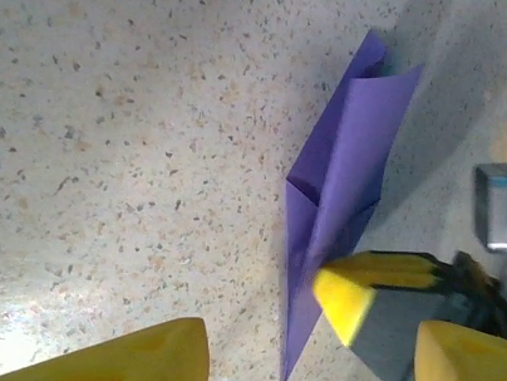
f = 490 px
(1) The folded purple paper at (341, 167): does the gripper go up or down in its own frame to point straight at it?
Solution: down
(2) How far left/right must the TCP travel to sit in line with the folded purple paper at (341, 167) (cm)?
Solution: right 1.5 centimetres
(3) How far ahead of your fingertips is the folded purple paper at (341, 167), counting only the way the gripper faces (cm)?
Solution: approx. 14.5 centimetres
